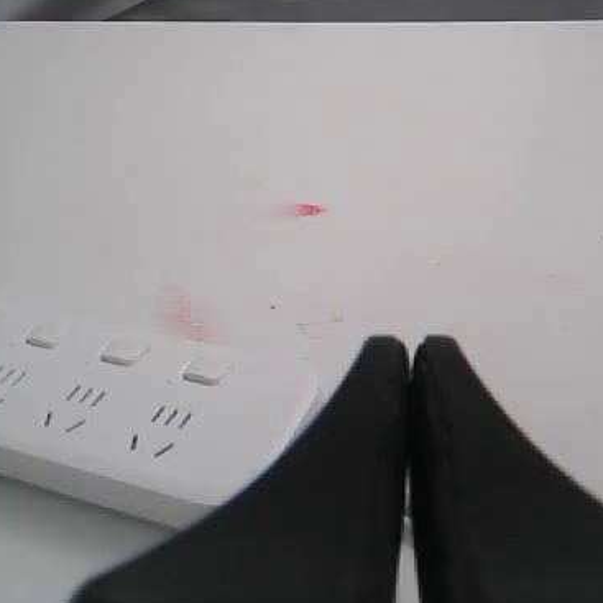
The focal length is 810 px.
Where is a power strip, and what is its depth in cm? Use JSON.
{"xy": [73, 416], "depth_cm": 32.1}
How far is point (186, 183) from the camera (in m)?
0.519
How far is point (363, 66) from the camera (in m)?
0.640
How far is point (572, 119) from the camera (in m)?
0.538
